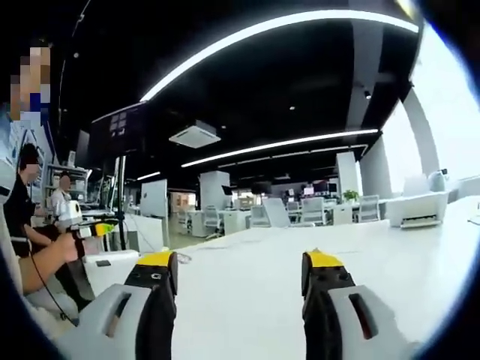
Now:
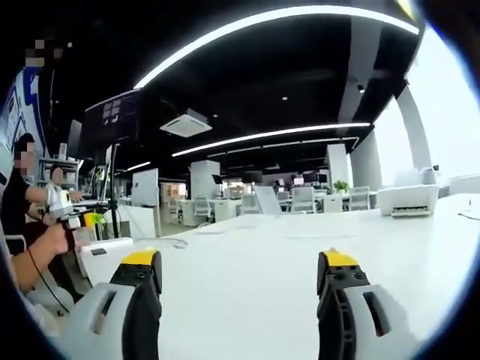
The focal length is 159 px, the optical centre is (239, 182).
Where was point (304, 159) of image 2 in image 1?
[314, 168]
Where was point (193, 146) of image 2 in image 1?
[202, 157]
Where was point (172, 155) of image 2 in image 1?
[182, 166]
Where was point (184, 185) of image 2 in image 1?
[193, 195]
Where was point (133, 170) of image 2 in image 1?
[143, 180]
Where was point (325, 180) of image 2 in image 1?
[334, 189]
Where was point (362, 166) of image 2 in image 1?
[371, 174]
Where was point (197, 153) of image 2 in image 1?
[207, 164]
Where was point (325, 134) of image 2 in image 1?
[333, 143]
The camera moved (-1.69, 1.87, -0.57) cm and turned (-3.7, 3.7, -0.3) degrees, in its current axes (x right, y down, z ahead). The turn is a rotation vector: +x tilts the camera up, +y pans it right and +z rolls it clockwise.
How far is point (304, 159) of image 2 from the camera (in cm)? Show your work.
In image 1: (314, 168)
Lens distortion: too large to triangulate
Depth ≈ 528.6 cm
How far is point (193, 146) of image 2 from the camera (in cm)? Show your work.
In image 1: (202, 157)
Lens distortion: small
Without the rotation = (202, 157) rotated by (3.7, -3.7, 0.3) degrees = (191, 146)
Shift in x = 191 - 193 = -2 px, too small to triangulate
Depth ≈ 468.2 cm
